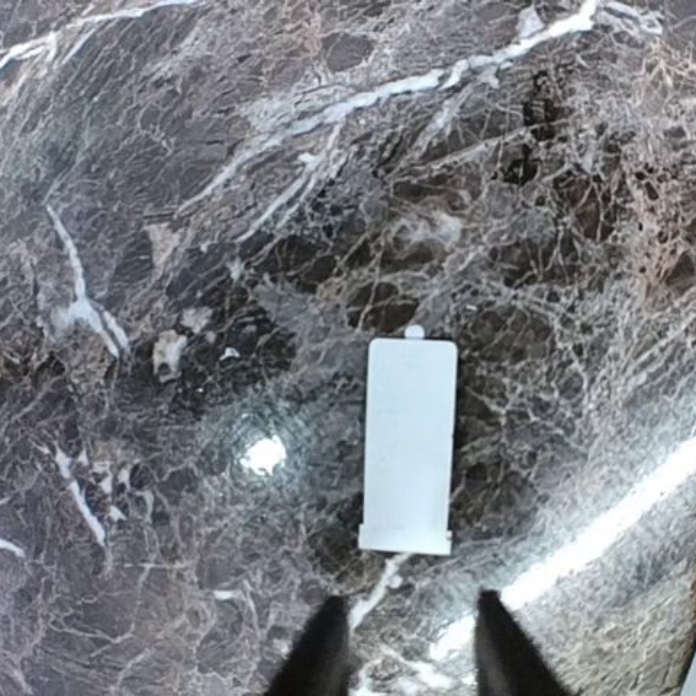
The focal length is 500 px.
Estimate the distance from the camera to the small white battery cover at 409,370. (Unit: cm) About 13.7cm.
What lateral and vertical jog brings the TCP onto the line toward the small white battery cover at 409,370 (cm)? Needs 0.1cm left and 2.6cm up to point at the small white battery cover at 409,370.
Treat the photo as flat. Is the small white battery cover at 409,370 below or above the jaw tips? In the photo, the small white battery cover at 409,370 is above the jaw tips.
